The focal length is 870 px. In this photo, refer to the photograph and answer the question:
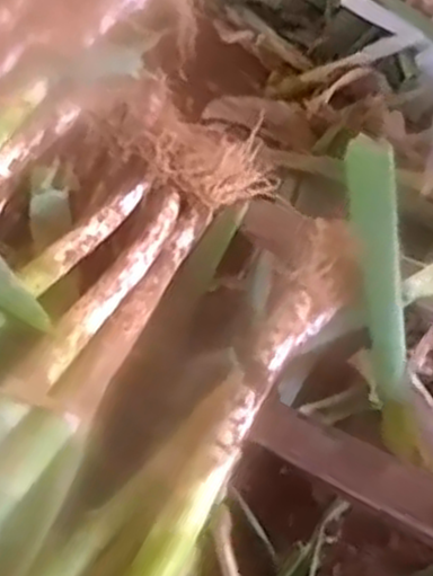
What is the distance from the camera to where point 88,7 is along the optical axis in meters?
0.750

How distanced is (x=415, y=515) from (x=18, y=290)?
305mm

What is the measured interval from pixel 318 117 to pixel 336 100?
0.103 feet

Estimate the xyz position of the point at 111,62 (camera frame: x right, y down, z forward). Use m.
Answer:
(-0.090, -0.193, 0.743)

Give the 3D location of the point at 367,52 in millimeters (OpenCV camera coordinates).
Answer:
(196, -307, 1128)

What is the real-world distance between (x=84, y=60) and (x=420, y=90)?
0.517 m

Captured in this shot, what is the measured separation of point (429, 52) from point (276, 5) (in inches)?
10.77

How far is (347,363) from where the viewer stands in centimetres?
92.4

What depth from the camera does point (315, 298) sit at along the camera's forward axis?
0.662 meters

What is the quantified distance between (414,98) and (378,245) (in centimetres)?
48.4

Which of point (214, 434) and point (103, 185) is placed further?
point (103, 185)

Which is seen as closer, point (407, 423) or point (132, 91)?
point (407, 423)

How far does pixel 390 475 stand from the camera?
1.947 ft

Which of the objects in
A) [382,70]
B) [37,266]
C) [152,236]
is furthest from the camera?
[382,70]

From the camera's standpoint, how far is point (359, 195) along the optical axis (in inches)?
26.21

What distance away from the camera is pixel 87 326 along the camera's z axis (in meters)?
0.587

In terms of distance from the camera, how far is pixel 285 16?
1252mm

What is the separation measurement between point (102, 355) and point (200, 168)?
19.6 centimetres

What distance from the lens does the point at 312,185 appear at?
3.518 ft

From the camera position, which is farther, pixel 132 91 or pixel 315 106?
pixel 315 106

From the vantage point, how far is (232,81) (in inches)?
46.85

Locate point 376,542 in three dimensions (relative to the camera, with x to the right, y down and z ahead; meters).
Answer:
(0.154, 0.245, 0.832)

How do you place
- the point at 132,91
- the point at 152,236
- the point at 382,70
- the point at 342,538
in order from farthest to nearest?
the point at 382,70 → the point at 342,538 → the point at 132,91 → the point at 152,236
